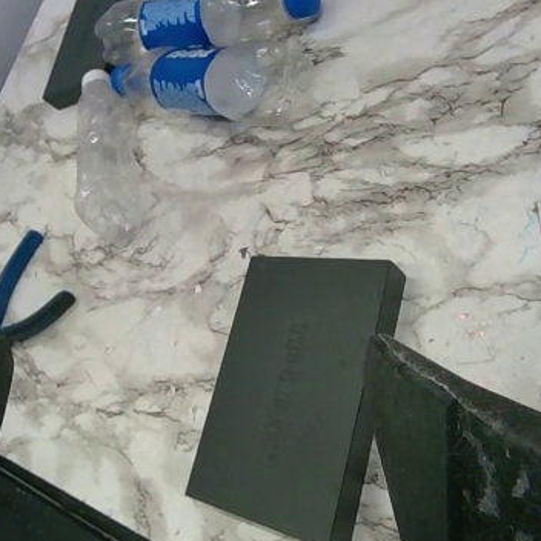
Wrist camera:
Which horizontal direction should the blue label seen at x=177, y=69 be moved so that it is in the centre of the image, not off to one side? right
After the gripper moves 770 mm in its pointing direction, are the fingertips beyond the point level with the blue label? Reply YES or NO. YES
